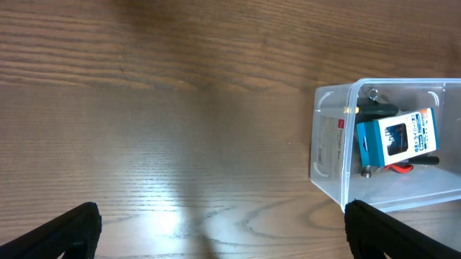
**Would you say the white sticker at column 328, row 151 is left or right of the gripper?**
Pretty sure it's right.

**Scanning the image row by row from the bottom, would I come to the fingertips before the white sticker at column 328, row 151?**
Yes.

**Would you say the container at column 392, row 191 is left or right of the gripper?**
Pretty sure it's right.

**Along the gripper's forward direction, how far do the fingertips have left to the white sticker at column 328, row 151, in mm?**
Estimated 228 millimetres.

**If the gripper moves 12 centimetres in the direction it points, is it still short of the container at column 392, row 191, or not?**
Yes

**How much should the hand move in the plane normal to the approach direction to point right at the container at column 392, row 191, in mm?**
To center the container at column 392, row 191 on the tool axis, the gripper moves 286 millimetres to the right and 207 millimetres down.

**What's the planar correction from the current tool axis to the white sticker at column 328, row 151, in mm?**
Move 144 millimetres to the right and 110 millimetres down.

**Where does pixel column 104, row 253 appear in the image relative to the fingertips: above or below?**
Pixel column 104, row 253 appears below the fingertips in the image.

